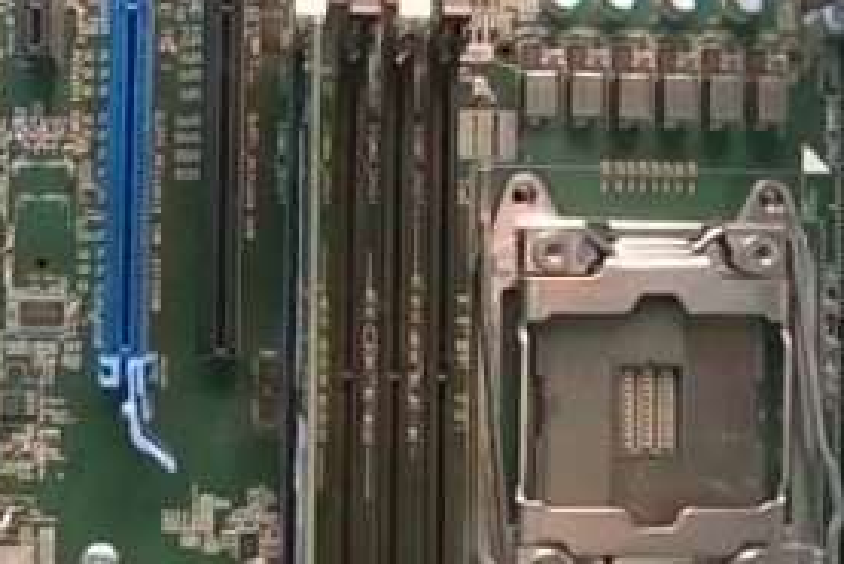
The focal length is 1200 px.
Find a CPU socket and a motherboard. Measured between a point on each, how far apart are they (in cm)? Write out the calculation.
CPU socket: at (641, 458), depth ≈ 26.6 cm
Motherboard: at (391, 211), depth ≈ 26.7 cm
Gap across the image ≈ 7.8 cm
Depth gap = 26.7 − 26.6 = 0.1 cm
Total distance = √(gap across the image² + depth gap²) = √(7.8² + 0.1²) = 7.8 cm
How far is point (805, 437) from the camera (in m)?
0.268
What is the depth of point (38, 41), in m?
0.260
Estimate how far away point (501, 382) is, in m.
0.266
